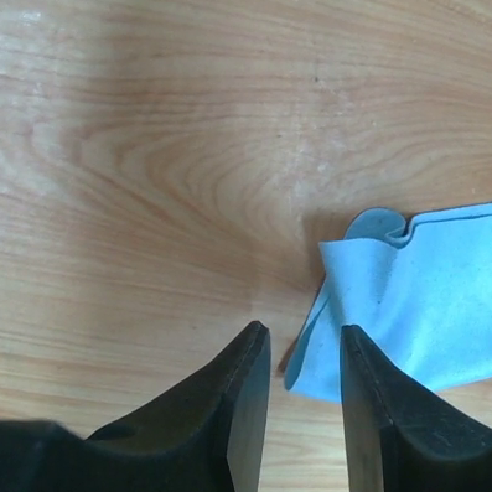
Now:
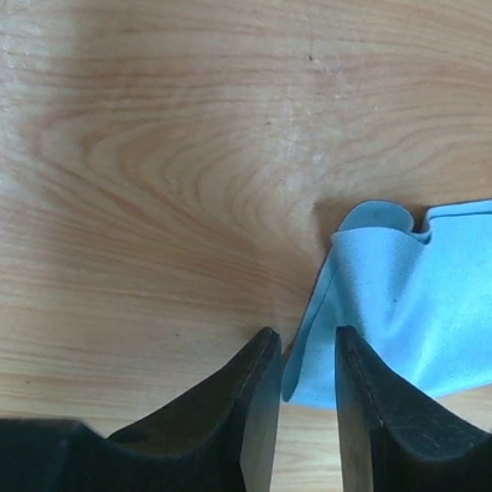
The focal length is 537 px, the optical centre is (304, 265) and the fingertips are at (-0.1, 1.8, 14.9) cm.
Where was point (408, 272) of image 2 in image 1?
[387, 275]
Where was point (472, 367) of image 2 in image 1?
[462, 364]
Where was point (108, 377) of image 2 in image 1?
[131, 365]
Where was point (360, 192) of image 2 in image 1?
[360, 199]
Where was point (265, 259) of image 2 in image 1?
[275, 259]
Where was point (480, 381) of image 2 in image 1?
[469, 377]
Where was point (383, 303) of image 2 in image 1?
[368, 304]
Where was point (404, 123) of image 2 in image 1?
[400, 137]
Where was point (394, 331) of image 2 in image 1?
[383, 331]
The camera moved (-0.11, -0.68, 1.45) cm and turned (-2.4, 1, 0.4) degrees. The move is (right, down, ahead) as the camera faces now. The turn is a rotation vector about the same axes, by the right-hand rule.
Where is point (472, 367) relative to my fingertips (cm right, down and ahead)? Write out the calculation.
In image 1: (462, 364)
Lens distortion: small
Corrected for the turn = (462, 364) rotated by (2.4, -1, -0.4) degrees = (451, 339)
Disparity in y = 339 - 367 = -28 px
Pixels from centre = 339 - 265 = 74 px
Depth = (focal length × move down - pixels from centre × move ahead) / disparity = (537 × (-0.68) - 74 × 1.45) / (-28) = (-365.16 - 107.3) / (-28) = -472.46 / (-28) = 16.9 cm
Right of the camera = (x - centre x) × depth / focal length = (472 - 304) × 16.9 / 537 = 5.3 cm
Down from the camera = (y - centre y) × depth / focal length = (367 - 265) × 16.9 / 537 = 3.2 cm
Offset = (right, down, depth) - fingertips = (5.3, 3.2, 16.9) - (-0.1, 1.8, 14.9) = (5.4, 1.4, 2.0) cm
If I closed now, would that point be between the fingertips? no
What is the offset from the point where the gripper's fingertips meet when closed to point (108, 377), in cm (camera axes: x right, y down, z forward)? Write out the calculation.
In image 1: (131, 365)
Lens distortion: small
Corrected for the turn = (131, 365) rotated by (2.4, -1, -0.4) degrees = (122, 344)
Disparity in y = 344 - 377 = -33 px
Pixels from centre = 344 - 265 = 79 px
Depth = (focal length × move down - pixels from centre × move ahead) / disparity = (537 × (-0.68) - 79 × 1.45) / (-33) = (-365.16 - 114.55) / (-33) = -479.71 / (-33) = 14.5 cm
Right of the camera = (x - centre x) × depth / focal length = (108 - 304) × 14.5 / 537 = -5.3 cm
Down from the camera = (y - centre y) × depth / focal length = (377 - 265) × 14.5 / 537 = 3.0 cm
Offset = (right, down, depth) - fingertips = (-5.3, 3.0, 14.5) - (-0.1, 1.8, 14.9) = (-5.2, 1.2, -0.4) cm
If I closed now, would that point be between the fingertips? no
